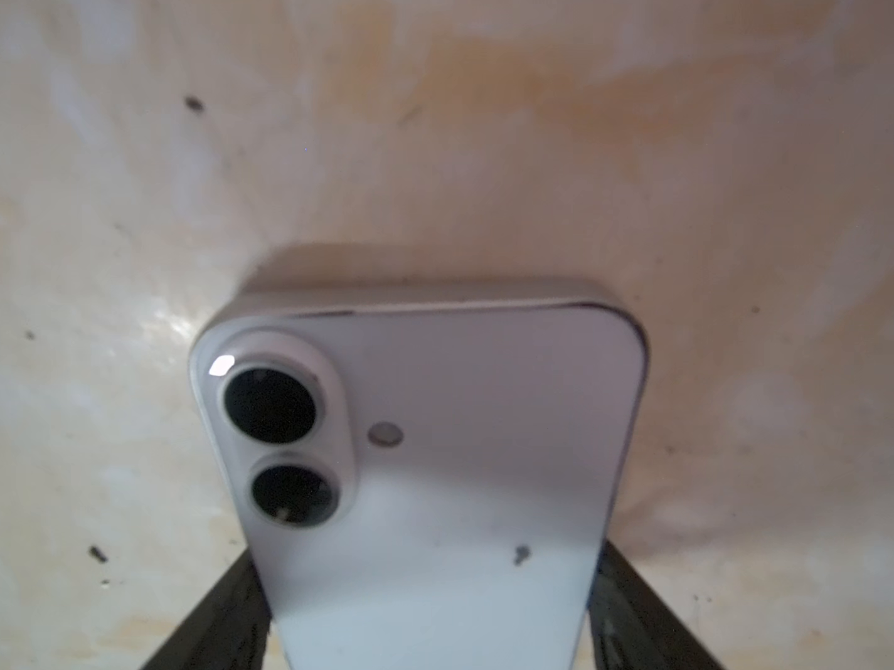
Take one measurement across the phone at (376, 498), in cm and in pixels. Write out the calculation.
Actual span ≈ 6.7 cm
Edge pixels: (234, 500), (613, 496)
Span in the image = sqrt((613 - 234)^2 + (500 - 496)^2) = 379 px
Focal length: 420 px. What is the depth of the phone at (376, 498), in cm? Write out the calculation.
Distance = focal length * actual span / span in the image = 420 * 6.7 / 379 = 7.4 cm
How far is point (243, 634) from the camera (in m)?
0.082
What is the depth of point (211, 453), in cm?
8.6
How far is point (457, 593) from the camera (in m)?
0.087
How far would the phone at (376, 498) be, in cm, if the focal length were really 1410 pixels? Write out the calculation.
Distance = focal length * actual span / span in the image = 1410 * 6.7 / 379 = 24.9 cm
